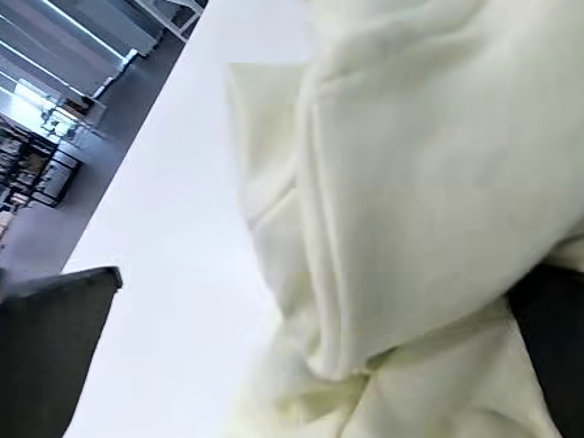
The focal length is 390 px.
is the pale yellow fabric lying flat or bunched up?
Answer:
it's bunched up, with loose folds and creases.
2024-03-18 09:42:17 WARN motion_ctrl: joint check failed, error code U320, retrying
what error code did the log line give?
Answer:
U320
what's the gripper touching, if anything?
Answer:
looks like the cream fabric, on the right side
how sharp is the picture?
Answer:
it's fairly soft and a bit blurry overall.
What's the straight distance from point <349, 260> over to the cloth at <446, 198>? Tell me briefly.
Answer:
The distance of point <349, 260> from the cloth at <446, 198> is about 1.9 cm.
